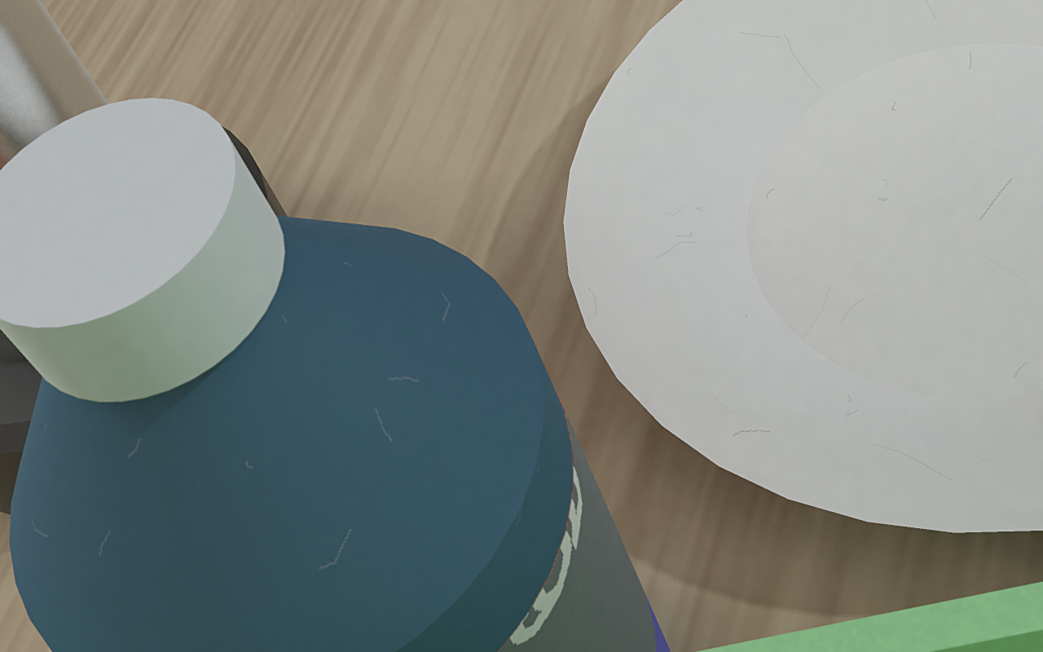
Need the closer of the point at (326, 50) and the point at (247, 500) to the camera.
point at (247, 500)

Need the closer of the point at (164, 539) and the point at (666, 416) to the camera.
point at (164, 539)

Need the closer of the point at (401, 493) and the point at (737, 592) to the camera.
point at (401, 493)

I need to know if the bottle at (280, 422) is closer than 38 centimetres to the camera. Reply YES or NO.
YES.

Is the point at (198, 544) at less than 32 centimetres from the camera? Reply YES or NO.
YES.

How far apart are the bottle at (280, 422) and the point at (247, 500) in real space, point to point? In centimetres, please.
0.9

